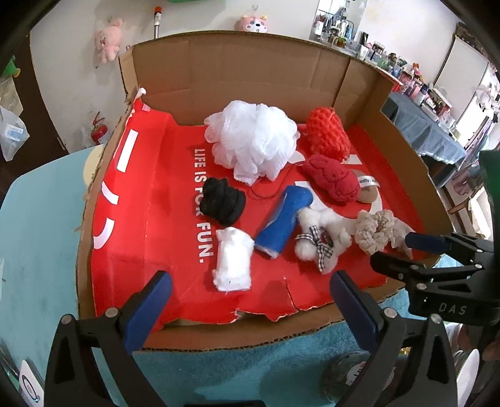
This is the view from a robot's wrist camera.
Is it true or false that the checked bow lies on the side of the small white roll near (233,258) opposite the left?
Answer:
True.
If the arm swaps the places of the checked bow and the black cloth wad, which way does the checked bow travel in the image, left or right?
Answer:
Left.
